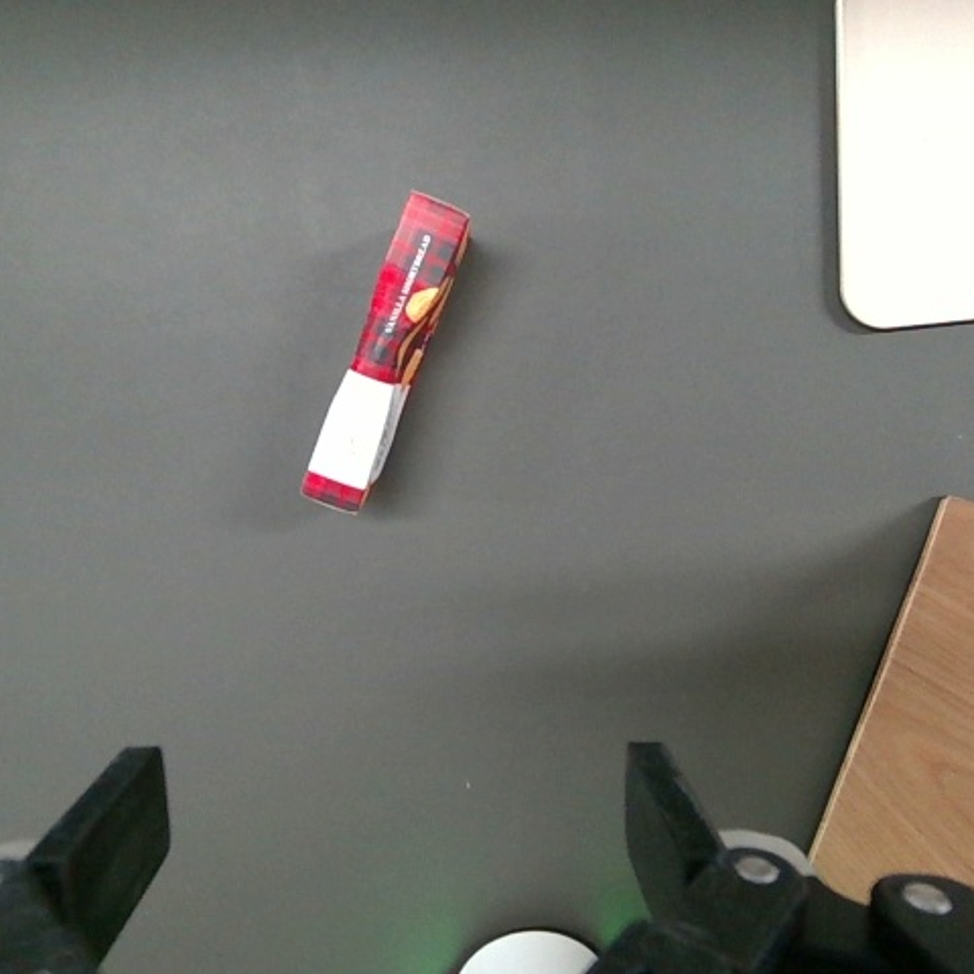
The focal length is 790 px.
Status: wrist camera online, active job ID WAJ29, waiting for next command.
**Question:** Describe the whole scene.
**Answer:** A narrow red plaid box labelled as shortbread lies on a grey surface, with a white patch near one end. A pale object with rounded corners is at the upper right, and a wooden board or panel is at the lower right. Black gripper fingers reach in from the bottom corners, with a white rounded object between them at the bottom edge.

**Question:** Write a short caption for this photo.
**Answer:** A red plaid shortbread box with a white patch lies on a plain grey surface.

**Question:** up or down, tool frame, gripper line to the red cookie box seen at x=388, y=354, how far
A rough figure will do. Use a full sentence.
**Answer:** In the gripper's frame, the red cookie box seen at x=388, y=354 sits relative to its pointing line, up or down, at 9 centimetres up.

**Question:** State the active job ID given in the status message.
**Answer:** The active job ID is WAJ29.

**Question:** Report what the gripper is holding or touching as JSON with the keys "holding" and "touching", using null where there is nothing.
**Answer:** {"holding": null, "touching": null}

